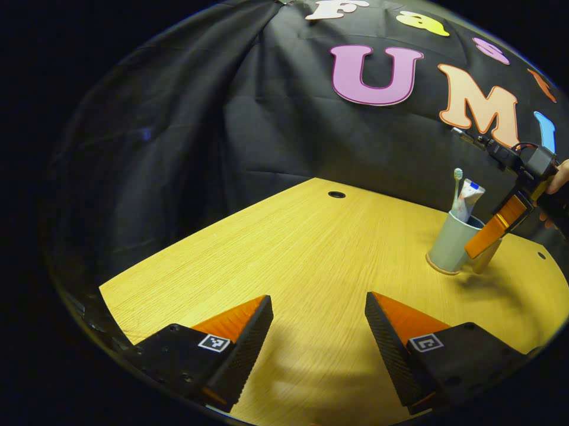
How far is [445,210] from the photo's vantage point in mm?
481

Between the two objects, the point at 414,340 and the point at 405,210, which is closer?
the point at 414,340

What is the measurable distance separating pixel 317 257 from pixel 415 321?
8.23 inches

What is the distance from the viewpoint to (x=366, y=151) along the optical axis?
55.7 centimetres

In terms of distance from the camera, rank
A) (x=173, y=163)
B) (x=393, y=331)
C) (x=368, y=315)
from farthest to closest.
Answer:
(x=173, y=163) → (x=368, y=315) → (x=393, y=331)

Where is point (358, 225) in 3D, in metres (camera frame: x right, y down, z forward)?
(0.159, 0.030, 0.387)

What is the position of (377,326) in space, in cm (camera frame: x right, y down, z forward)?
(6.0, 9.0, 9.8)

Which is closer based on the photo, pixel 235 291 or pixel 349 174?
pixel 235 291

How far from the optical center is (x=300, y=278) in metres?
0.24

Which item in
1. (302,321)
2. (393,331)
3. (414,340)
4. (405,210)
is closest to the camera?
(414,340)

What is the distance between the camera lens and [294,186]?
0.60 metres

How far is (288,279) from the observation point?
9.35 inches

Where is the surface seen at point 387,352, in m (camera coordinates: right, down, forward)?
(0.053, 0.092, 0.069)

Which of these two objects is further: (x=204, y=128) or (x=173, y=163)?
(x=204, y=128)

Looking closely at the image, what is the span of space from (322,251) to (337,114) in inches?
20.78

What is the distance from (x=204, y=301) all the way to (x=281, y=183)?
613 millimetres

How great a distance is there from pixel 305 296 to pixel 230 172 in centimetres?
71.3

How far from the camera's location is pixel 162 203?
0.56 metres

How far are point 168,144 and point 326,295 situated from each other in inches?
25.33

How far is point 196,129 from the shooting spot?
587mm

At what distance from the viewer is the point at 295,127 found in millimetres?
638

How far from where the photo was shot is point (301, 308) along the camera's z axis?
0.19 metres

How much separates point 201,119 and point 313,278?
70.1 cm
